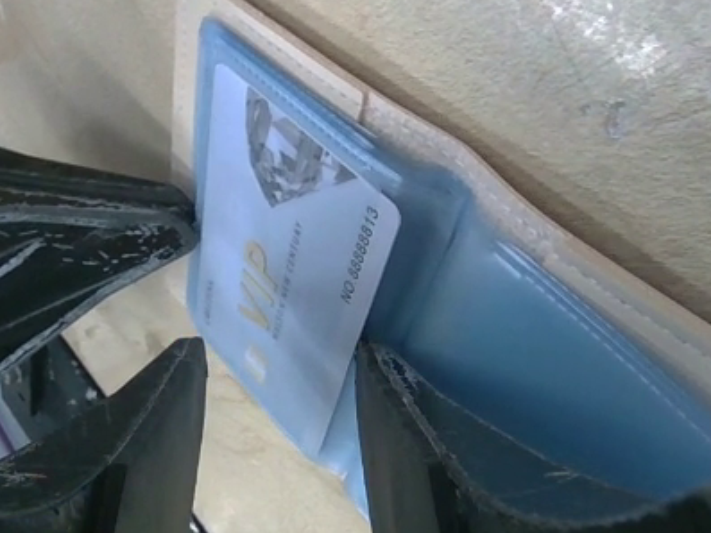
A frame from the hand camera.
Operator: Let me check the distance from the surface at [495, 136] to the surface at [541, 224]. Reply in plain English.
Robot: The vector from the surface at [495, 136] to the surface at [541, 224] has a length of 17 millimeters.
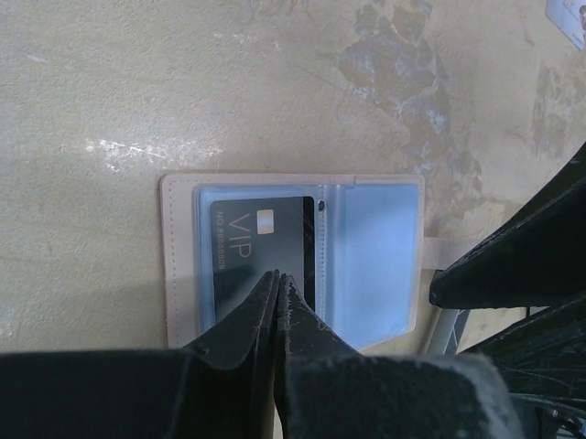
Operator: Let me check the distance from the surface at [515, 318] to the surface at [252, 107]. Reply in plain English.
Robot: The vector from the surface at [515, 318] to the surface at [252, 107] has a length of 318 millimeters.
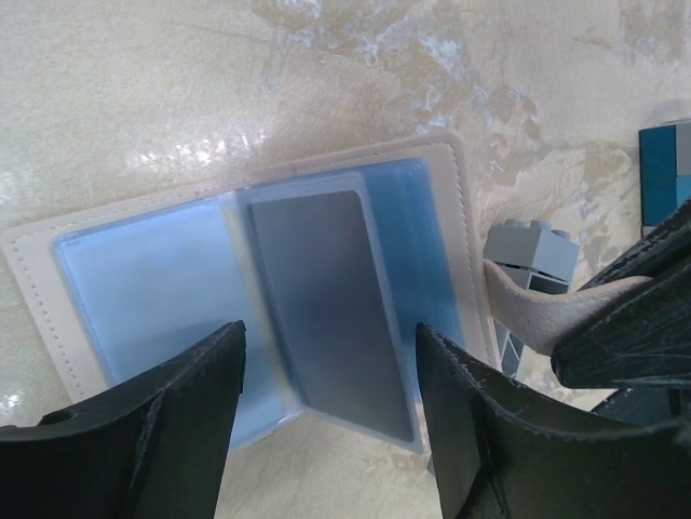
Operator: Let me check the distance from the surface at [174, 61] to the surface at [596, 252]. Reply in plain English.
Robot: The vector from the surface at [174, 61] to the surface at [596, 252] has a length of 258 millimeters.
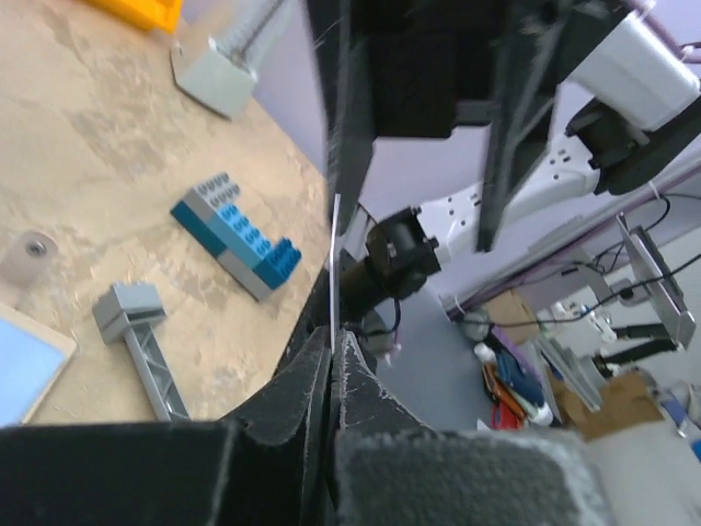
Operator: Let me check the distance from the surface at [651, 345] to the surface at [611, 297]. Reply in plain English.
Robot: The vector from the surface at [651, 345] to the surface at [611, 297] has a length of 743 millimeters.
